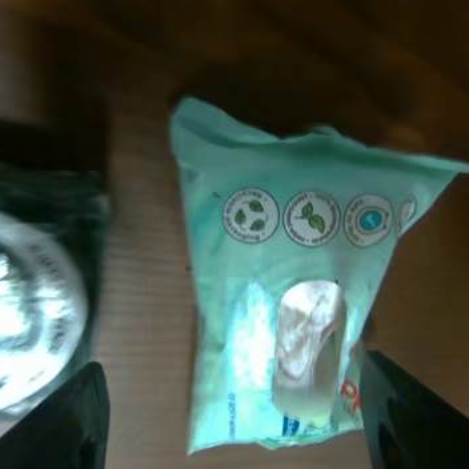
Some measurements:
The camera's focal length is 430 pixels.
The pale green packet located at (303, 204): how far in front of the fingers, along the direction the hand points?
4.5 centimeters.

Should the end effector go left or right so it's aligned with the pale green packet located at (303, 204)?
Right.

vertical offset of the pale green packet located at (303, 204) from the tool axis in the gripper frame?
2.8 centimeters up.

